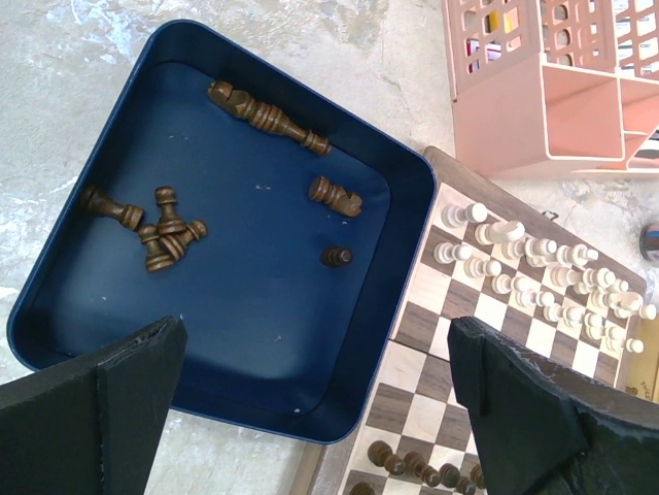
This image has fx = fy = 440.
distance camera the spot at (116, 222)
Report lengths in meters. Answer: It's roughly 0.257 m from the lens.
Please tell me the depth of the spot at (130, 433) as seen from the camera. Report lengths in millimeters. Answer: Roughly 110 mm from the viewpoint.
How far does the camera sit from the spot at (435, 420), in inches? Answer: Estimated at 12.4 in.
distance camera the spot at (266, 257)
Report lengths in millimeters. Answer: Estimated at 293 mm.
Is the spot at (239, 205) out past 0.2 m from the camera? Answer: Yes
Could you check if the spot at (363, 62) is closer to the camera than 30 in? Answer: Yes
